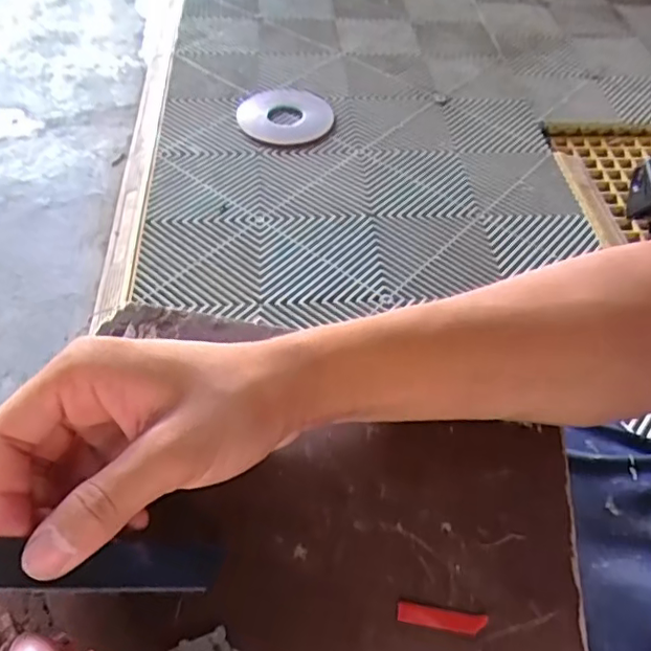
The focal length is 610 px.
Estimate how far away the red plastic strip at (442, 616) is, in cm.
25.2
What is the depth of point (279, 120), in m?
1.224
